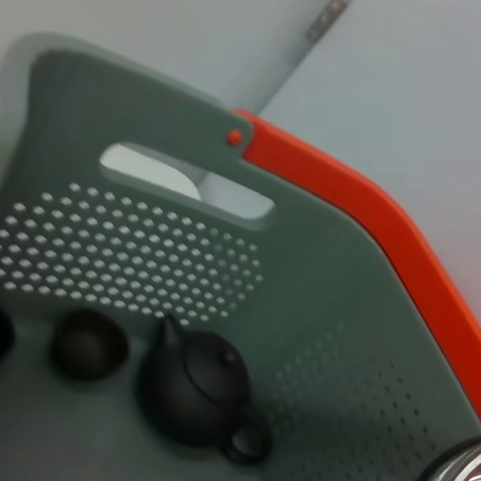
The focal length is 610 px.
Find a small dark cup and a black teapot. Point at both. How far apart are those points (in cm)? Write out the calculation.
Small dark cup: pixel (90, 348), depth ≈ 36.8 cm
Black teapot: pixel (193, 378), depth ≈ 36.9 cm
Gap across the image ≈ 6.4 cm
Depth gap = 36.9 − 36.8 = 0.1 cm
Straight-line distance = √(gap across the image² + depth gap²) = √(6.4² + 0.1²) = 6.4 cm
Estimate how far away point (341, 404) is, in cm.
37.5
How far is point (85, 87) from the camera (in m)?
0.261
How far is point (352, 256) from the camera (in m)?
0.382
